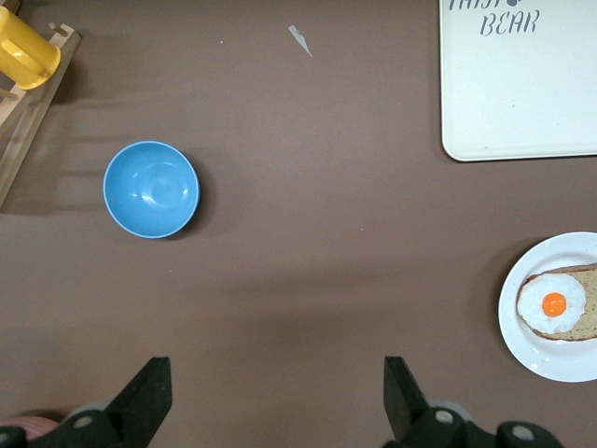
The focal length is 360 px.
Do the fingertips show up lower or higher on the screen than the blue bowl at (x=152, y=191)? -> The fingertips are lower in the picture.
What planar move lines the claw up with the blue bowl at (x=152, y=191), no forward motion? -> Go 21 cm left and 8 cm up.
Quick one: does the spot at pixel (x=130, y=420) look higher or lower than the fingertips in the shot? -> In the shot, the spot at pixel (x=130, y=420) appears lower than the fingertips.
